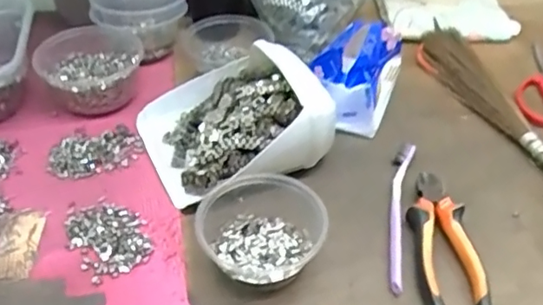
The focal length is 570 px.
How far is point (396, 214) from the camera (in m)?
0.534
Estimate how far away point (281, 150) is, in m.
0.548
